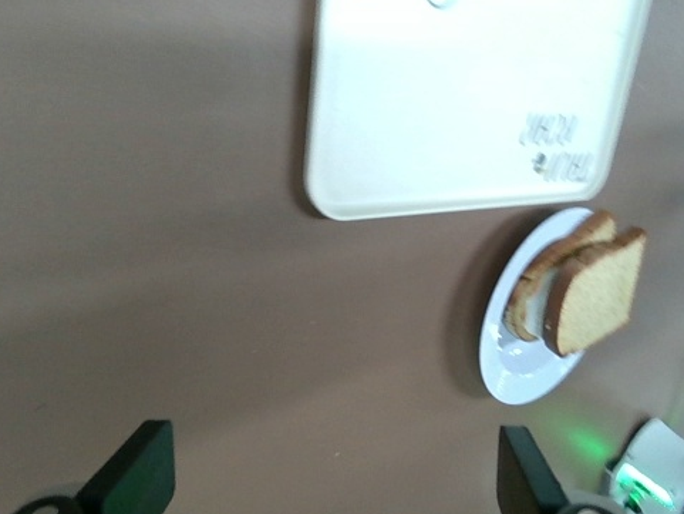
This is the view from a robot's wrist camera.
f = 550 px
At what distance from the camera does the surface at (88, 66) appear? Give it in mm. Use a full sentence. Looking through the camera, the surface at (88, 66) is about 289 millimeters away.
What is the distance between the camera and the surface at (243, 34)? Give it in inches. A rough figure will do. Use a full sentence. The surface at (243, 34) lies at roughly 13 inches from the camera.
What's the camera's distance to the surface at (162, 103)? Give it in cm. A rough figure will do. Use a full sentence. The surface at (162, 103) is at a depth of 32 centimeters.
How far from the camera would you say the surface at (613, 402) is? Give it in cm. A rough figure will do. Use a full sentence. Looking through the camera, the surface at (613, 402) is about 83 centimeters away.
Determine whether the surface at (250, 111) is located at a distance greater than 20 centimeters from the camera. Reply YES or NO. YES
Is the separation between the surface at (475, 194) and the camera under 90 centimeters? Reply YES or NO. YES
